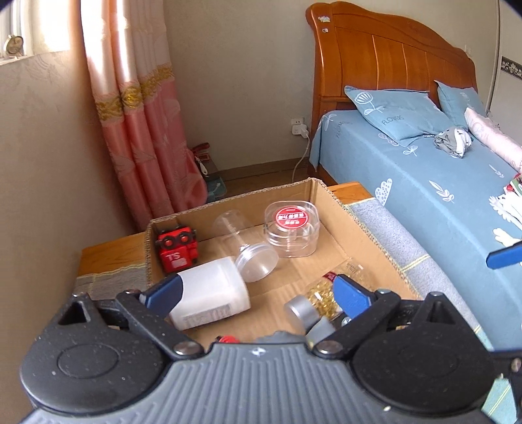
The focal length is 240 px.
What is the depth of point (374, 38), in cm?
95.2
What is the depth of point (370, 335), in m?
0.067
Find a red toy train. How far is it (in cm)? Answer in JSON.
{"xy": [178, 245], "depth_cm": 29.7}
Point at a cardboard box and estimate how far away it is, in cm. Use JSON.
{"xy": [343, 237], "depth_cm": 32.1}
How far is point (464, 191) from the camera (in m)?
0.631
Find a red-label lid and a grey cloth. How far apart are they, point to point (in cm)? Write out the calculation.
Red-label lid: at (289, 217), depth ≈ 32.6 cm
Grey cloth: at (453, 140), depth ≈ 79.7 cm
Difference in the image plane ≈ 92.4 cm
Depth difference = 79.7 - 32.6 = 47.1 cm
Total distance = √(difference in the image plane² + depth difference²) = √(92.4² + 47.1²) = 103.7 cm
